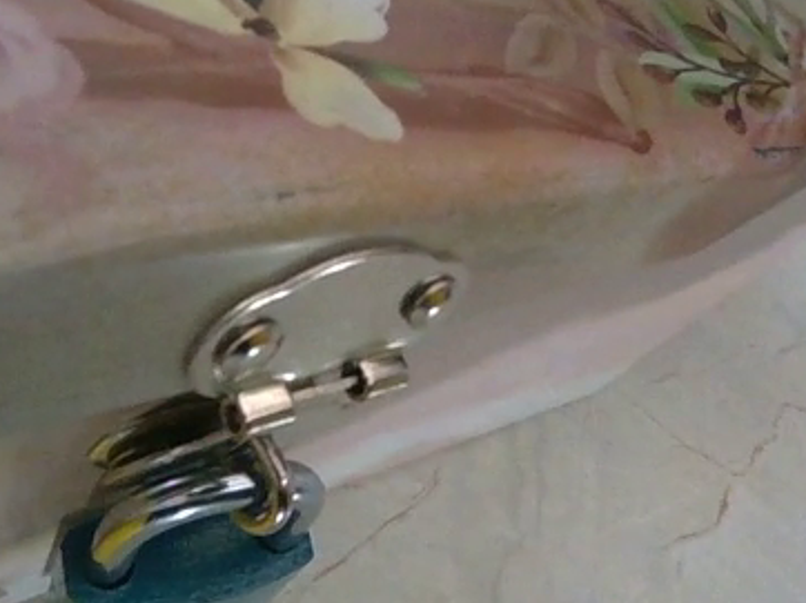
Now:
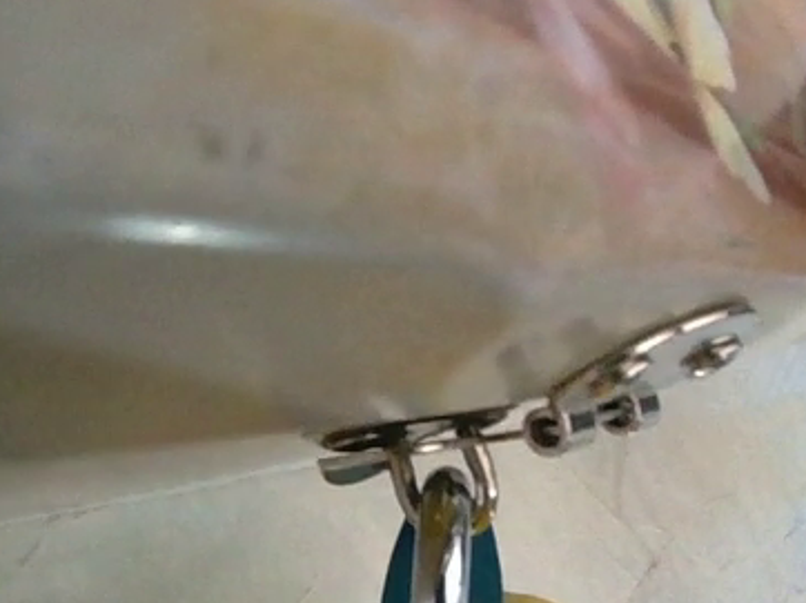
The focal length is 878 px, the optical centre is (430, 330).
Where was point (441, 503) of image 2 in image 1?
moved
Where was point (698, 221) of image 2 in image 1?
moved
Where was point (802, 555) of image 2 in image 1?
out of view
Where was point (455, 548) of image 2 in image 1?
moved
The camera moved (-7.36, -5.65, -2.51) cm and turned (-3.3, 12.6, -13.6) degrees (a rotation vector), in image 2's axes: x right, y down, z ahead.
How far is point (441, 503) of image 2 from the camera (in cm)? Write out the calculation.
Match in image 1: it moved, so can't triangulate
Estimated depth: about 7.4 cm
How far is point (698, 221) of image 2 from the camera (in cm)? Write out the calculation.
Match in image 1: it moved, so can't triangulate
Estimated depth: about 6.3 cm
